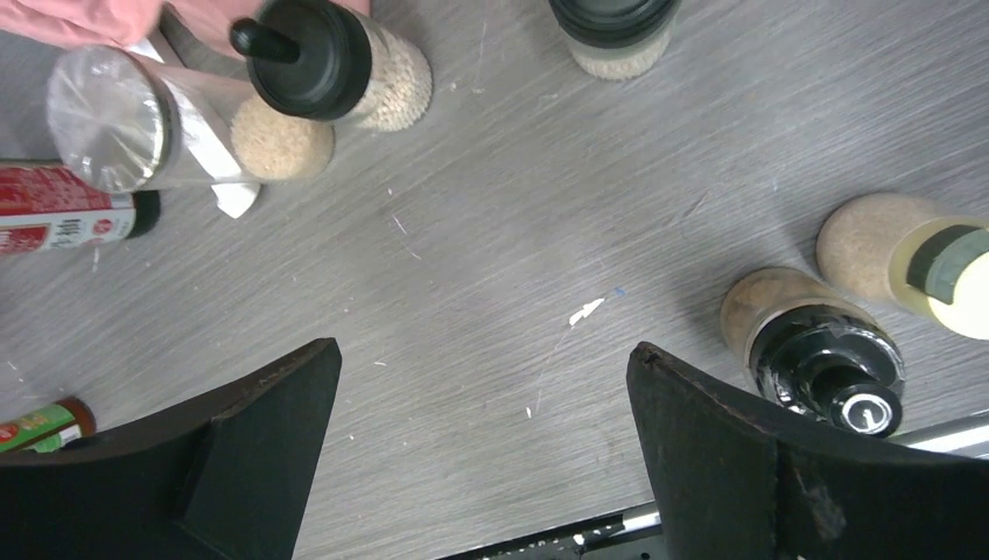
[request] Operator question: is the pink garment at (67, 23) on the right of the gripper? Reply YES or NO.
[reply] NO
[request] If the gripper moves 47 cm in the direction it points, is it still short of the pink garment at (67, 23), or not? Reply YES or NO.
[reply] NO
